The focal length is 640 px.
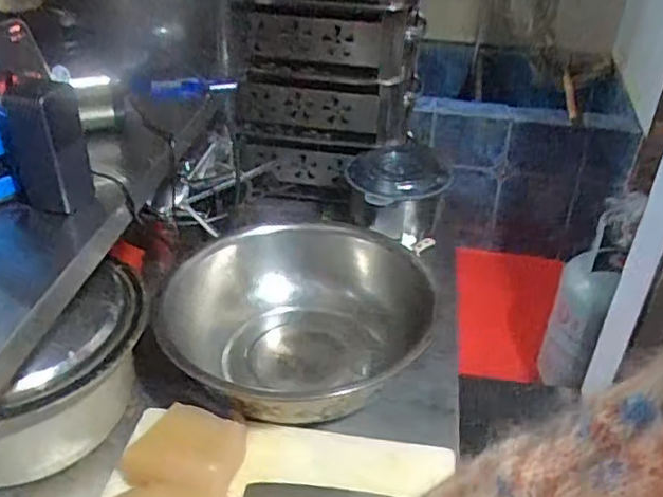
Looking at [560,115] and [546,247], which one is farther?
[546,247]

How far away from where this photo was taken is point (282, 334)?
38.26 inches

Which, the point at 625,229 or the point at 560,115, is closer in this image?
the point at 625,229

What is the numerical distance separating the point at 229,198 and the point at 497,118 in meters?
1.576

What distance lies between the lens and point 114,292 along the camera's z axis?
0.797 metres

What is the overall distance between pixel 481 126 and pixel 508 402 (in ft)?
3.447

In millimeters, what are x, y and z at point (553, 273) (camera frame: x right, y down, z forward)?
(969, 108, 2803)

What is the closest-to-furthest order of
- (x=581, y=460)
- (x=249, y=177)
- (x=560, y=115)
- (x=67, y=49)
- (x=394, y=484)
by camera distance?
1. (x=581, y=460)
2. (x=394, y=484)
3. (x=67, y=49)
4. (x=249, y=177)
5. (x=560, y=115)

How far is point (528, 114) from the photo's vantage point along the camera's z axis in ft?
7.974

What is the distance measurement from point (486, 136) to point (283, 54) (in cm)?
143.9

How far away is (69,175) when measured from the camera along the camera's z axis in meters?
0.661

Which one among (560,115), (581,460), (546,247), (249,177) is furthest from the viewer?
(546,247)

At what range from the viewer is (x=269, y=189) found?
1.225 meters

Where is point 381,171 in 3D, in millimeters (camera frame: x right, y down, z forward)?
(84, -129, 1078)

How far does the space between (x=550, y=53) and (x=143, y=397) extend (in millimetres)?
2378

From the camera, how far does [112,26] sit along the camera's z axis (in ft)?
3.502

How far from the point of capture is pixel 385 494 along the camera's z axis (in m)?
0.719

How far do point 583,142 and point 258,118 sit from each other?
5.500 ft

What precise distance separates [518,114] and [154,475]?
83.20 inches

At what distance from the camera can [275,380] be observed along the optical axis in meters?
0.883

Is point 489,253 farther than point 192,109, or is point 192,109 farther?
point 489,253

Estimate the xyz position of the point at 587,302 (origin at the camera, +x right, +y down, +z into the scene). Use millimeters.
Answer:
(730, 155, 1833)

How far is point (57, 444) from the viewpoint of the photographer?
75.3 centimetres
